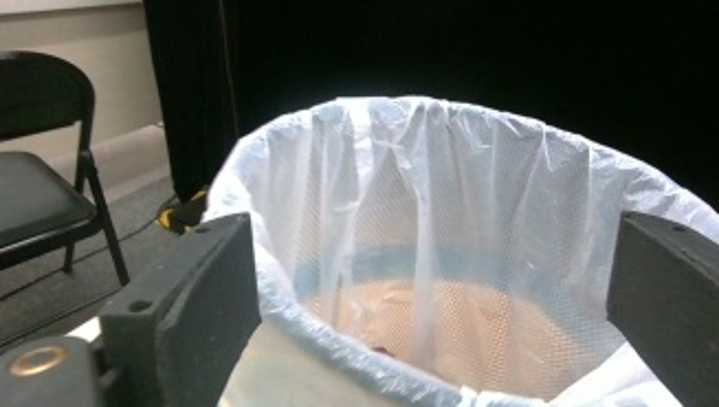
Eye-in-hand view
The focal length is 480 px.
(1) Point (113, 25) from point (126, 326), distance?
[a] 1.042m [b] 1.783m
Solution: b
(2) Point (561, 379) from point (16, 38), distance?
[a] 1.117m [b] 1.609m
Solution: b
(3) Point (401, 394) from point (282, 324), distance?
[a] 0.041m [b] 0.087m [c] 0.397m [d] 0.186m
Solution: a
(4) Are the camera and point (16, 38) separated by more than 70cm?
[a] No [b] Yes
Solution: b
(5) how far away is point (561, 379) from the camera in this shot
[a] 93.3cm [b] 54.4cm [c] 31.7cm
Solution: c
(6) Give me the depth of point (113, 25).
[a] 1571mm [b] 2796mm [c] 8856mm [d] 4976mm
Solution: a
